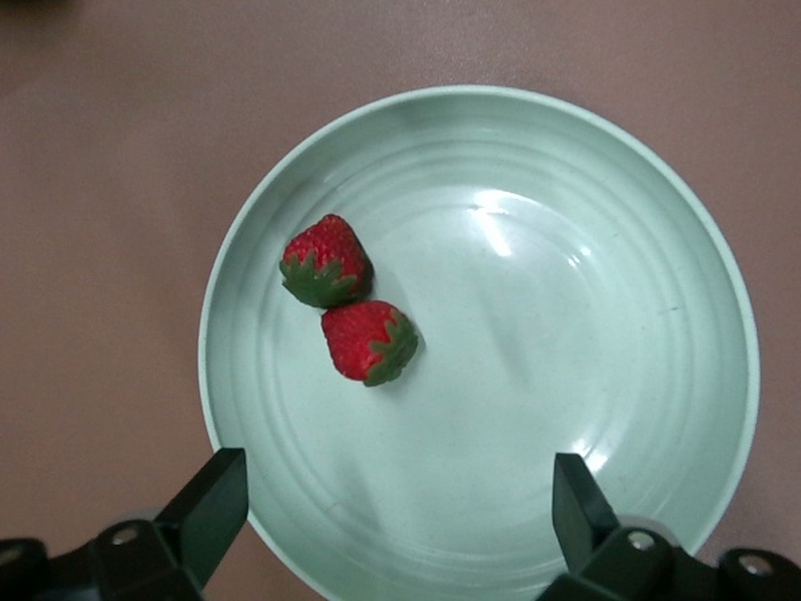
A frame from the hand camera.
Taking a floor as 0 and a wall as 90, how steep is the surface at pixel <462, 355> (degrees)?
Approx. 1 degree
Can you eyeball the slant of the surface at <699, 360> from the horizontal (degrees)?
Approx. 37 degrees
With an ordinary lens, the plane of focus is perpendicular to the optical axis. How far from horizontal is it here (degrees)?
Approx. 15 degrees
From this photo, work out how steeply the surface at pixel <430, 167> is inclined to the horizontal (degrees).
Approx. 21 degrees
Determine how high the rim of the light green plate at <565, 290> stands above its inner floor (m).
Approx. 0.02 m
